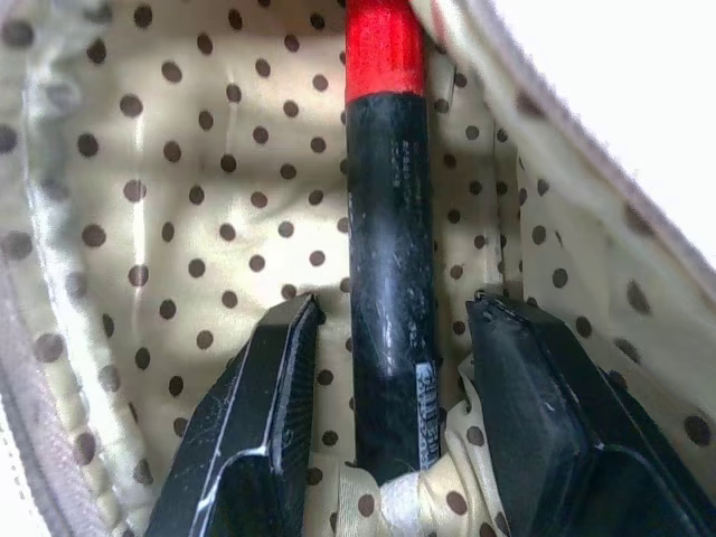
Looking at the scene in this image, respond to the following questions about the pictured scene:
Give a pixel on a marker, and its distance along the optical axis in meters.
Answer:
(386,224), 0.097 meters

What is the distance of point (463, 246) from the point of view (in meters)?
0.112

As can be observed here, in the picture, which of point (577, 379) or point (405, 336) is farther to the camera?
point (405, 336)

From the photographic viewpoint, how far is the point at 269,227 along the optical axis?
10.4 cm

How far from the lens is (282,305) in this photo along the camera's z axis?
0.086 meters

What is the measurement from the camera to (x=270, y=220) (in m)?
0.105

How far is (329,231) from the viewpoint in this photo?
0.356 ft

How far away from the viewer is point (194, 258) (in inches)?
3.79

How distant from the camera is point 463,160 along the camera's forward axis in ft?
0.365

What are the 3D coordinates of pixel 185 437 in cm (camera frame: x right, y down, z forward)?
(-2.6, 2.6, 6.8)

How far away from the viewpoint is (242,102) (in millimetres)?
100

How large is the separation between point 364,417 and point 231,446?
0.041 m

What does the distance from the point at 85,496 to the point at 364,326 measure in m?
0.058

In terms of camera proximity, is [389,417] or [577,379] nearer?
[577,379]

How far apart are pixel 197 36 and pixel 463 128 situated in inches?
2.51

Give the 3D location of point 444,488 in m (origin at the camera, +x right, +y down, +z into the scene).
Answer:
(0.019, 0.045, 0.091)

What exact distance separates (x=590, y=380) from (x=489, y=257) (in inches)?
1.91
